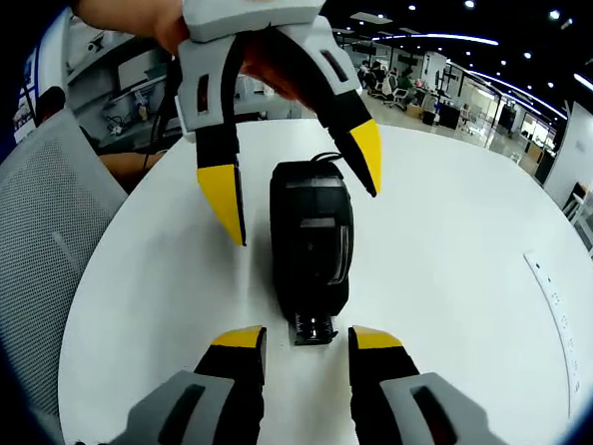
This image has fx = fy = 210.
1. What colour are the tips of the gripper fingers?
The tips of the gripper fingers are yellow.
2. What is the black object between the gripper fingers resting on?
The black object is on the white table.
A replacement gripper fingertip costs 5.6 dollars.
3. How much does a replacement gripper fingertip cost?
5.6 dollars
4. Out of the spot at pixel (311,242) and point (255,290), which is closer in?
The spot at pixel (311,242) is closer to the camera.
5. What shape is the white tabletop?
Round
